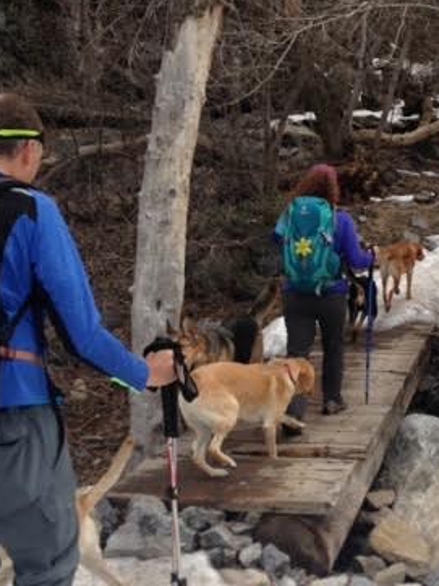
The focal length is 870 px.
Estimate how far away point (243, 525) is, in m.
5.965
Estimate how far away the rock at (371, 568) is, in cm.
626.6
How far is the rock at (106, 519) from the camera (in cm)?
607.0
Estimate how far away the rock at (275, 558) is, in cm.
540.2
